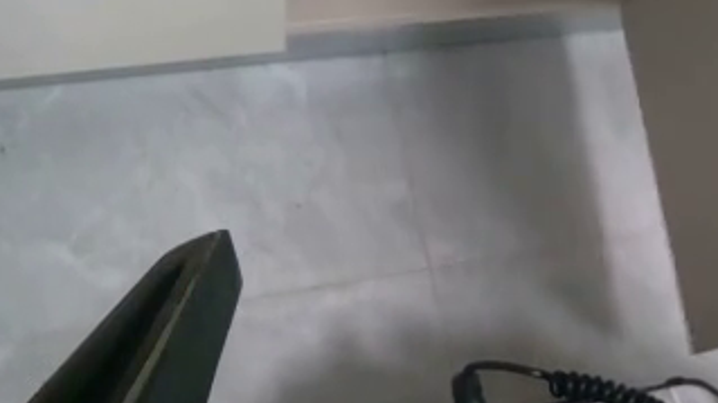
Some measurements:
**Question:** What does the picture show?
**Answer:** A view down onto a grey tiled floor with pale and brownish panels at its edges, a dark pointed gripper part at the lower left, and a black coiled cable at the bottom right.

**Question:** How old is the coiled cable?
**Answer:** The photo can't show how old the cable is.

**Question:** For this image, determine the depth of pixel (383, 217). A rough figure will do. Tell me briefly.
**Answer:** 80 cm.

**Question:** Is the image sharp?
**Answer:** No, it's rather soft and blurry.

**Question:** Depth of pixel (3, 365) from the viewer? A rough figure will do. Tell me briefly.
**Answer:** About 71 cm.

